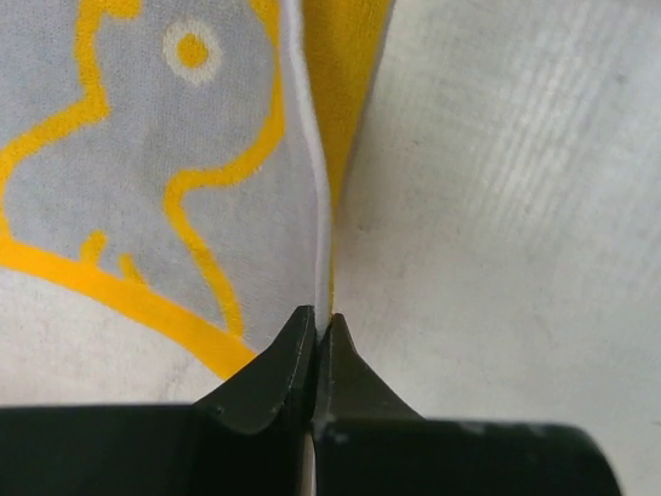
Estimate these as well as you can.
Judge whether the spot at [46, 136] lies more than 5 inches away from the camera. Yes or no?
yes
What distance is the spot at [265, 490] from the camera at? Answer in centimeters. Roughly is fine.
5 centimeters
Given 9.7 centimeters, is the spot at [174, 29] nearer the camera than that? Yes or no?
no
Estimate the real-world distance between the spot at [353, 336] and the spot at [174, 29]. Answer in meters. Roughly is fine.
0.13 meters
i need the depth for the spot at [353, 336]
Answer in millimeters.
202 millimeters
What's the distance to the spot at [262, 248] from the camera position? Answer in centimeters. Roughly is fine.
19 centimeters
